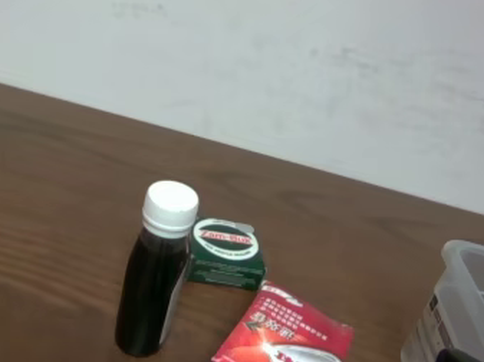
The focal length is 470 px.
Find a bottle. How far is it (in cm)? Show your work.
Location: (160, 254)
Endpoints: (128, 262), (186, 276)
Apparent size = √((186 - 128)² + (276 - 262)²) = 60 px
Actual size ≈ 3.6 cm
Depth = focal length × actual size / apparent size = 470 × 3.6 / 60 = 28.2 cm
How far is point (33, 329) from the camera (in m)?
0.302
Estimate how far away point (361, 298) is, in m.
0.410
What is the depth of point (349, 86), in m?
0.563
